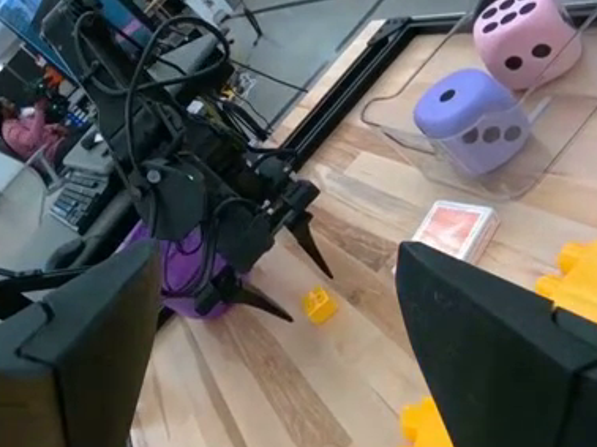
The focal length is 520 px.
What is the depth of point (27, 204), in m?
4.997
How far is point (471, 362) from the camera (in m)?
0.079
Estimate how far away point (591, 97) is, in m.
0.495
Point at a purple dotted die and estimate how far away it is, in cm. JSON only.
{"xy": [469, 112], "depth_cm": 48.7}
